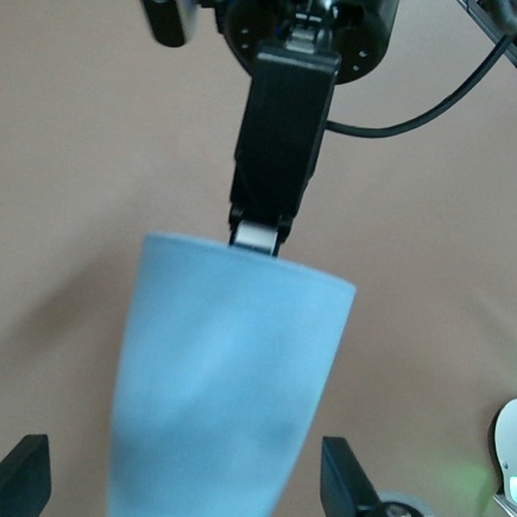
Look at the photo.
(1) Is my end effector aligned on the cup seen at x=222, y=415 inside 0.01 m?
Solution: no
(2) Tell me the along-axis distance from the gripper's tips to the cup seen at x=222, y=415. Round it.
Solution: approx. 9 cm
